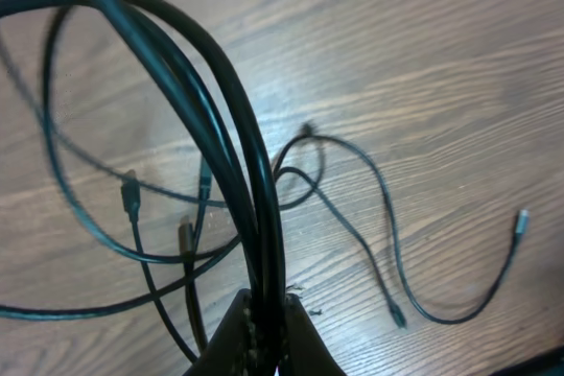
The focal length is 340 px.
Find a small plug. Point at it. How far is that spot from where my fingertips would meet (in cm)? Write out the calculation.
Where the fingertips would meet: pixel (271, 308), depth ≈ 9.5 cm
Small plug: pixel (131, 192), depth ≈ 35.0 cm
Ahead = object depth − fingertip depth = 35.0 − 9.5 = 25.5 cm
Right of the fingertips ≈ -14.8 cm
Down from the fingertips ≈ -2.9 cm
Total distance = √(ahead² + right² + down²) = √(25.5² + (-14.8)² + (-2.9)²) = 29.6 cm
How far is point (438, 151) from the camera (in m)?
0.386
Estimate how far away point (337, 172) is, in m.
0.374
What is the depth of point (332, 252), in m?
0.377
